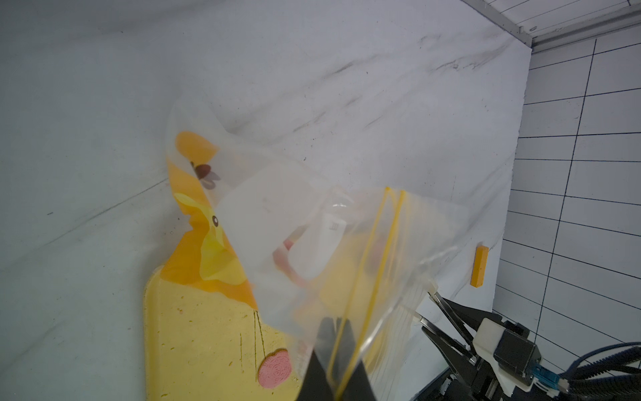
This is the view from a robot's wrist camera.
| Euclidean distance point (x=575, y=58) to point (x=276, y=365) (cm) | 83.3 |
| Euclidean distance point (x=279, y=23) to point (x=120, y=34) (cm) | 12.6 |
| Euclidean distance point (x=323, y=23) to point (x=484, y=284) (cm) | 67.1 |
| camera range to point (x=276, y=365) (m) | 0.274 |
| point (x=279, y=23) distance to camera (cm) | 21.7 |
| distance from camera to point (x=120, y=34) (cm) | 16.1 |
